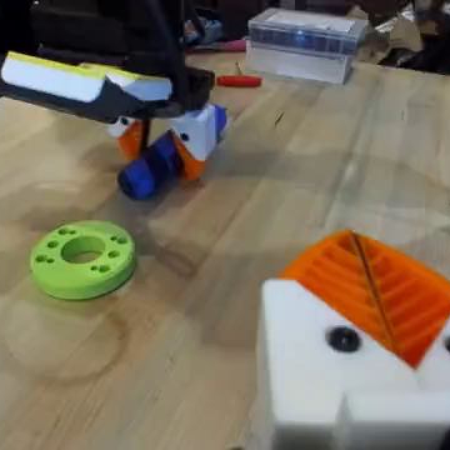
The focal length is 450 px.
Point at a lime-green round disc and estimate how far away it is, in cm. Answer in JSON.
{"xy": [83, 263], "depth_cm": 41.2}
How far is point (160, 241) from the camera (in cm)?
44.6
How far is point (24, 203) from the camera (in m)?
0.489
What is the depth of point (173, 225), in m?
0.467
